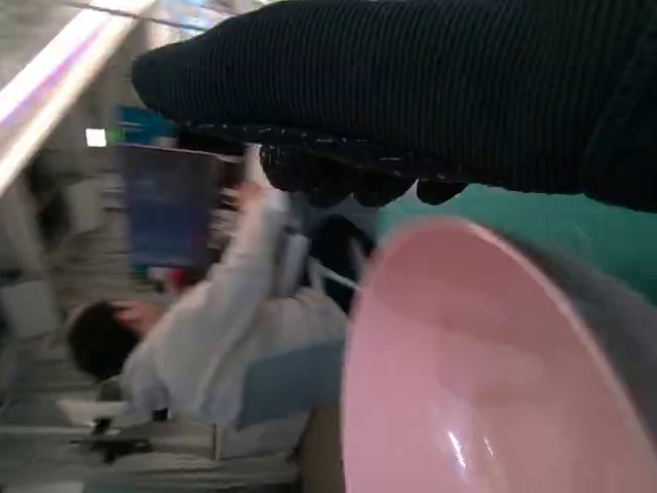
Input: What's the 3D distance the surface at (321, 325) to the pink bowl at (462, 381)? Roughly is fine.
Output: 887 mm or so.
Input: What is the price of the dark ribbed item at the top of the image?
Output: The photo cannot show its price.
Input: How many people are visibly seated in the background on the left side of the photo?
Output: There is one person visible there.
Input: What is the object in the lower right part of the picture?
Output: It is a pink bowl.
